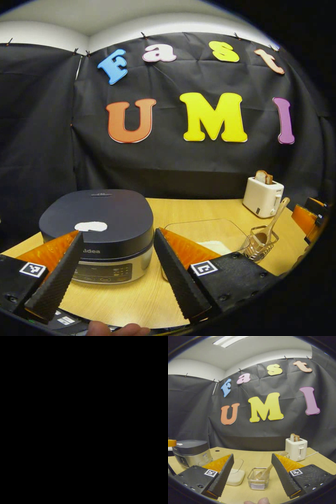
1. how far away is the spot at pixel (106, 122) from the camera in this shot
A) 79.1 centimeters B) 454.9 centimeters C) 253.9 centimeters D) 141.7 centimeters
A
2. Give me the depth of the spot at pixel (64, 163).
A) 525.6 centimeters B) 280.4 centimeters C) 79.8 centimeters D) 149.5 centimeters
C
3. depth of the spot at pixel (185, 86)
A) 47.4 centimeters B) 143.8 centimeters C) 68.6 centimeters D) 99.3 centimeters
C
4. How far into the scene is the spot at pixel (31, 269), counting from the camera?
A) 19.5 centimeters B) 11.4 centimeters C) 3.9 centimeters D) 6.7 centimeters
C
